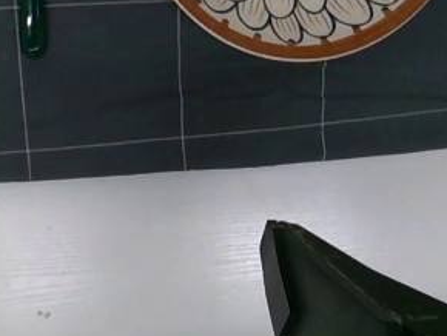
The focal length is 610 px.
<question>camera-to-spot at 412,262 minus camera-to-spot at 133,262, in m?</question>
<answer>0.064 m</answer>
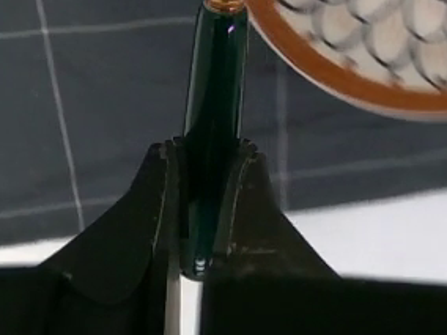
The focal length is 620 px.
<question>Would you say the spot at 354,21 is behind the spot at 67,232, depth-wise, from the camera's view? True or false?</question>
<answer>false</answer>
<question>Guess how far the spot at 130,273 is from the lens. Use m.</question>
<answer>0.079 m</answer>
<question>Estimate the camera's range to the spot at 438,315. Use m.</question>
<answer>0.034 m</answer>
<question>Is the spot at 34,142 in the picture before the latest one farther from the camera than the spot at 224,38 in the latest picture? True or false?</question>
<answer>true</answer>
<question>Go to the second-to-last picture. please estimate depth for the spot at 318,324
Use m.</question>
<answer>0.118 m</answer>
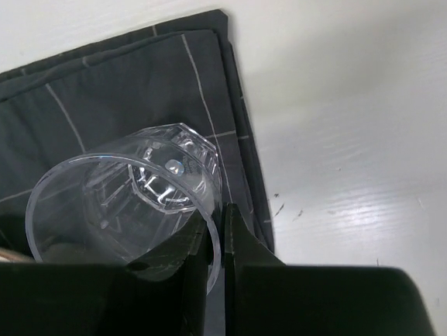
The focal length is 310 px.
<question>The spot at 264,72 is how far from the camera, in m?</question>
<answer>0.185 m</answer>
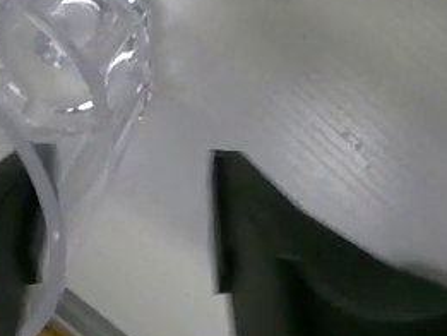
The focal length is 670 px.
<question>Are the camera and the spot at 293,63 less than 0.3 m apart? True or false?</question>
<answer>true</answer>
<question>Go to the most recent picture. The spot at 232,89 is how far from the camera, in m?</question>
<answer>0.197 m</answer>
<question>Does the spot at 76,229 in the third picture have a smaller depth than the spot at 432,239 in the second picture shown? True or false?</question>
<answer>true</answer>
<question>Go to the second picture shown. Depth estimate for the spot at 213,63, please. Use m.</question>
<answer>0.125 m</answer>
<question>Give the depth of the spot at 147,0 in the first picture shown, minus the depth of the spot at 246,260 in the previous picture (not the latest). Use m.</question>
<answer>0.284 m</answer>
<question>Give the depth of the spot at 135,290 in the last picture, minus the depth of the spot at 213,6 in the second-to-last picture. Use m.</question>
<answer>0.070 m</answer>
